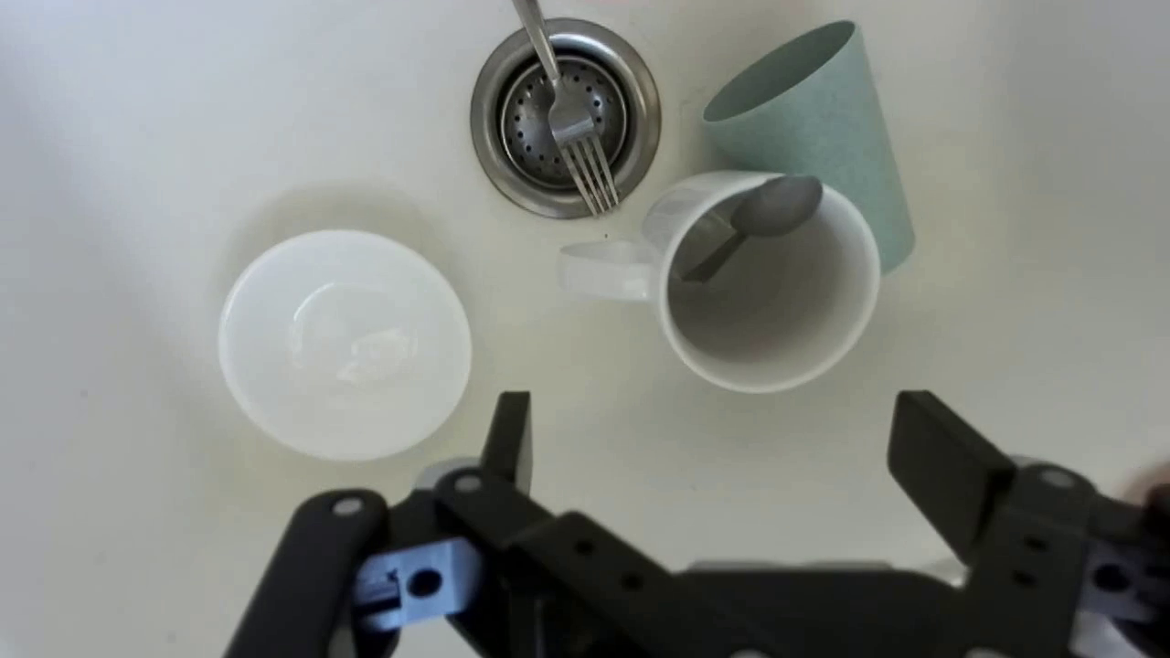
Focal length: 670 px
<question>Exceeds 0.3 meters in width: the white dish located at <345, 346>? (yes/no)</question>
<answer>No.</answer>
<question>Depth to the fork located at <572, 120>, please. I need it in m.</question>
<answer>0.417 meters.</answer>
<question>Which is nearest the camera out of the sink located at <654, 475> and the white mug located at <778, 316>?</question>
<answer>The white mug.</answer>
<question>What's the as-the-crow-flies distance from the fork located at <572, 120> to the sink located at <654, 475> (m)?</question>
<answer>0.247 meters.</answer>
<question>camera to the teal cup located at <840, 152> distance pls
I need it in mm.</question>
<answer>325 millimeters.</answer>
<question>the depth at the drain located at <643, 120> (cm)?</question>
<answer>42.1 centimeters.</answer>
